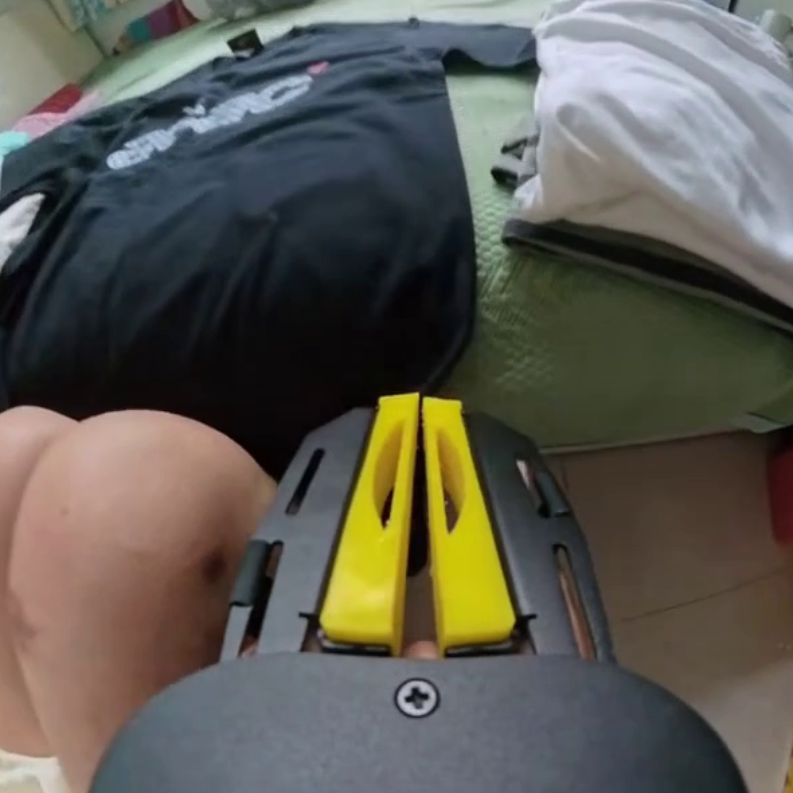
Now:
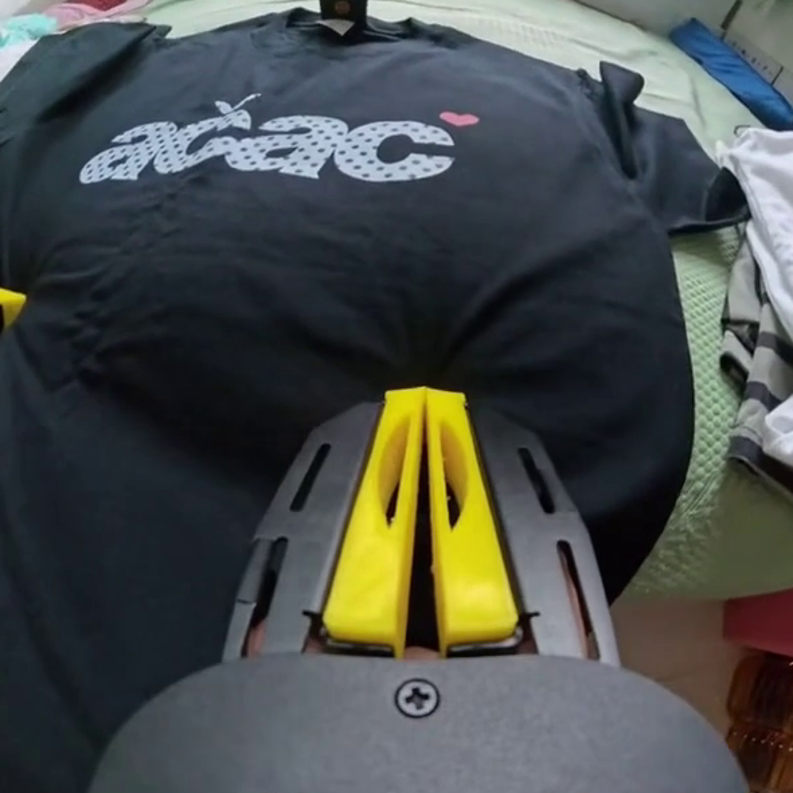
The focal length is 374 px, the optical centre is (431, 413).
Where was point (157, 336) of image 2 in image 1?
[118, 297]
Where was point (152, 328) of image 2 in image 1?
[115, 294]
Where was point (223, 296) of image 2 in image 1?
[149, 264]
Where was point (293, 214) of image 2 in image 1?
[186, 209]
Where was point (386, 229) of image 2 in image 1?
[233, 195]
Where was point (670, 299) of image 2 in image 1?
[433, 152]
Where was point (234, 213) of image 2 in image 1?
[157, 221]
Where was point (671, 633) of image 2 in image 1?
[712, 542]
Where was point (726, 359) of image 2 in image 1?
[499, 173]
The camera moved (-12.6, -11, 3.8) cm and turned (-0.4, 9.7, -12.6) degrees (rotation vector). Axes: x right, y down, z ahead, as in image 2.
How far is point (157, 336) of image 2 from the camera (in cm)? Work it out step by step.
Match in image 1: (118, 297)
Lens distortion: too large to triangulate
Depth by eye ≈ 14.0 cm
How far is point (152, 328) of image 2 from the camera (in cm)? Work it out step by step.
Match in image 1: (115, 294)
Lens distortion: too large to triangulate
Depth by eye ≈ 14.0 cm
